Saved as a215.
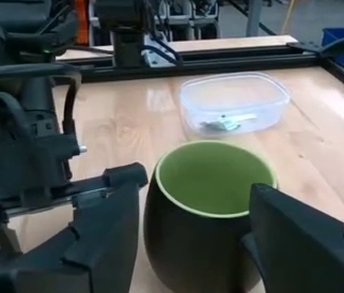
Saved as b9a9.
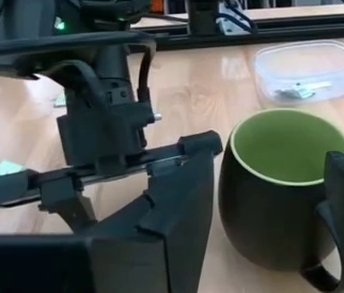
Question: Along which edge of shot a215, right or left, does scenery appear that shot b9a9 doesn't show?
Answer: Right

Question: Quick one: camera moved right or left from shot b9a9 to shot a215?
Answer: Right

